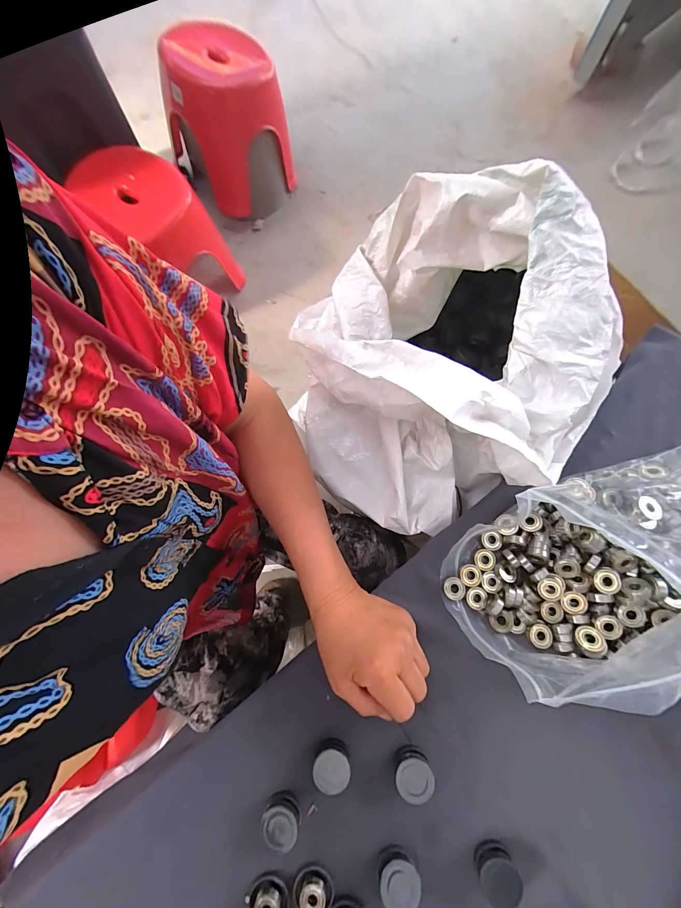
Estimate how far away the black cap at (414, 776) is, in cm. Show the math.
Edges: (400, 748), (424, 804)
Actual size ≈ 5.4 cm
Apparent size = √((424 - 400)² + (804 - 748)²) = 61 px
Focal length ≈ 330 px
Distance = focal length × actual size / apparent size = 330 × 5.4 / 61 = 29.2 cm
